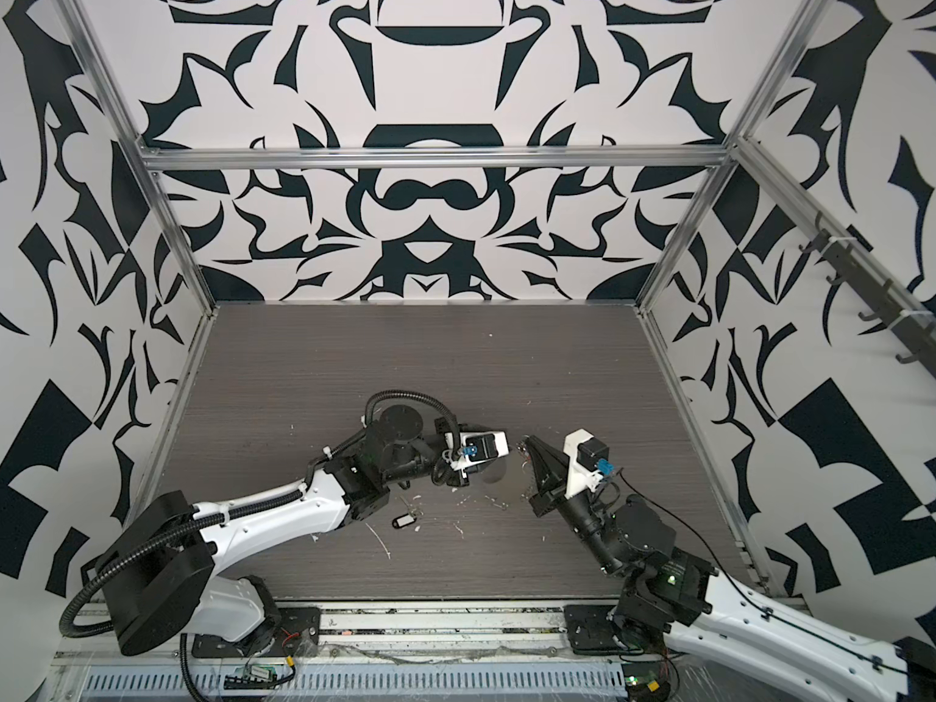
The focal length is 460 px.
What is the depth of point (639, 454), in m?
0.978
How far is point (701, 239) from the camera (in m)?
1.070
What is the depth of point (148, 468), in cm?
99.4
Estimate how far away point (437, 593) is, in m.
0.797
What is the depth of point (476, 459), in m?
0.587
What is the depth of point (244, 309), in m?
1.240
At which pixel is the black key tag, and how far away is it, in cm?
(399, 522), 87.0 cm
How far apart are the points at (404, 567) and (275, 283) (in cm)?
78.4
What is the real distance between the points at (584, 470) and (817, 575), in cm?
54.2
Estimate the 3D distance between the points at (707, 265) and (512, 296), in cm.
45.8
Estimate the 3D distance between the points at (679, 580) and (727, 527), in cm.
42.7
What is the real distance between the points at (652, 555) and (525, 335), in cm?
71.6
